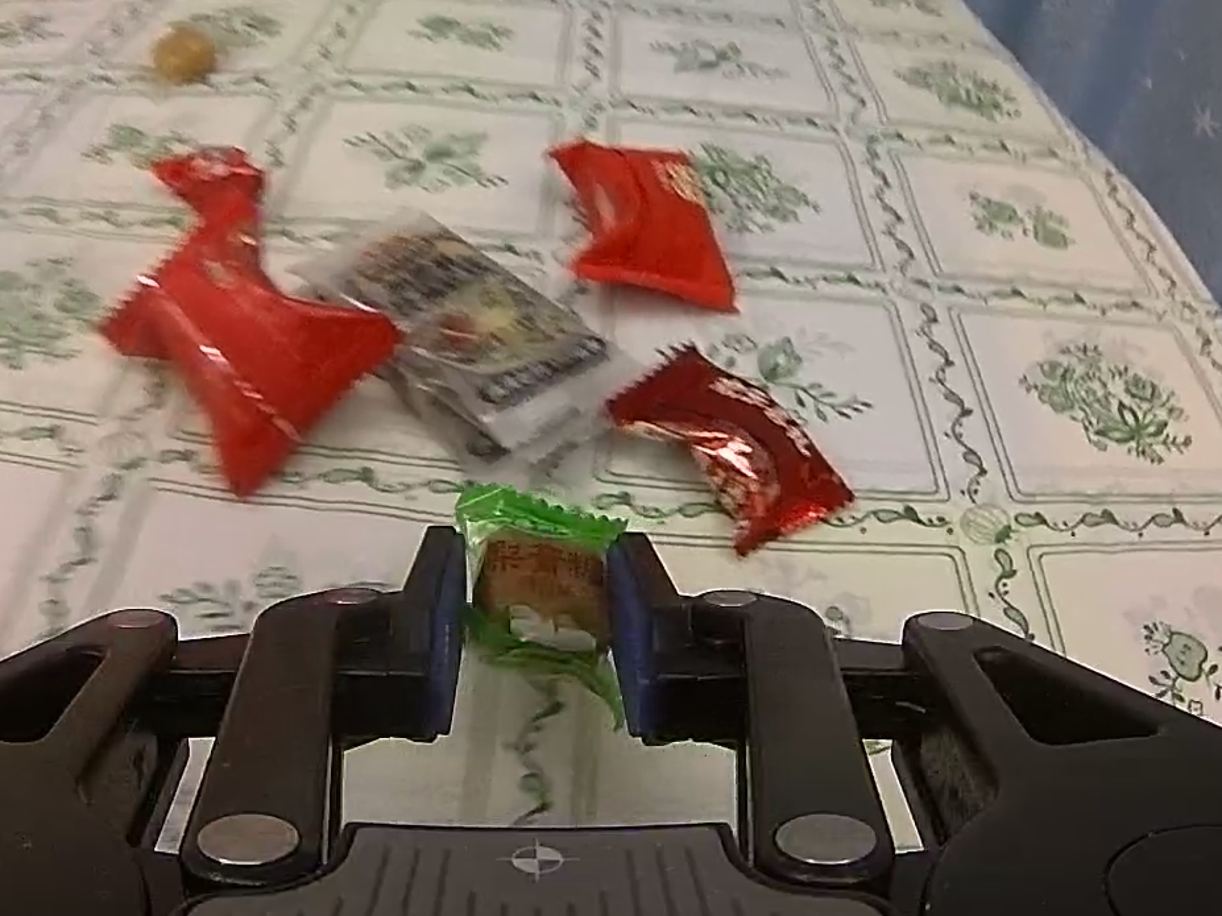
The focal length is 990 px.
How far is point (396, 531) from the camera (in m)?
0.207
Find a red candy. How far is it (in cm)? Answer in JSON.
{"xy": [761, 463], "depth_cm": 20.9}
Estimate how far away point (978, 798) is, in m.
0.063
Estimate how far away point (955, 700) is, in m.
0.073
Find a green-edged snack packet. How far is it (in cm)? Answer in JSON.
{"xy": [541, 617], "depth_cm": 13.6}
